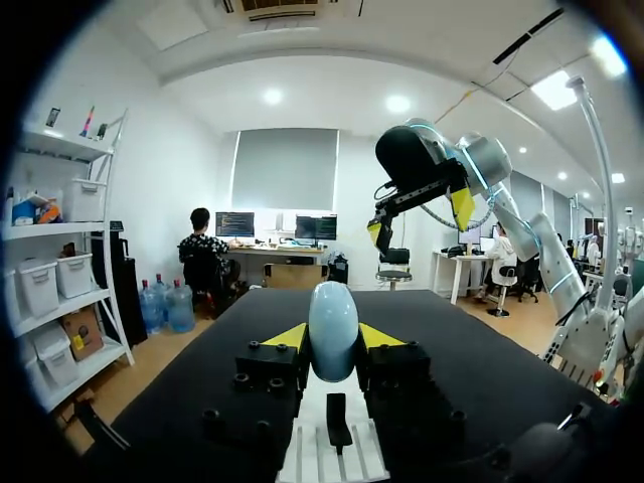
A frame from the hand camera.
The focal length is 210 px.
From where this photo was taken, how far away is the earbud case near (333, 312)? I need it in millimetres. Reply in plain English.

The camera is separated from the earbud case near (333, 312) by 93 mm.

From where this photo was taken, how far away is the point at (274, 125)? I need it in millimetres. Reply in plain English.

The camera is separated from the point at (274, 125) by 2676 mm.

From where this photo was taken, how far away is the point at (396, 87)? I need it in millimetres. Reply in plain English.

The camera is separated from the point at (396, 87) by 1648 mm.

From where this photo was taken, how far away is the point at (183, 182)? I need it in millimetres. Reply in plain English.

The camera is separated from the point at (183, 182) by 2058 mm.

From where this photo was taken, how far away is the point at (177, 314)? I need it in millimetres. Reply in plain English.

The camera is separated from the point at (177, 314) by 1430 mm.

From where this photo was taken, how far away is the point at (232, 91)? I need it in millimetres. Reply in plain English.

The camera is separated from the point at (232, 91) by 1694 mm.

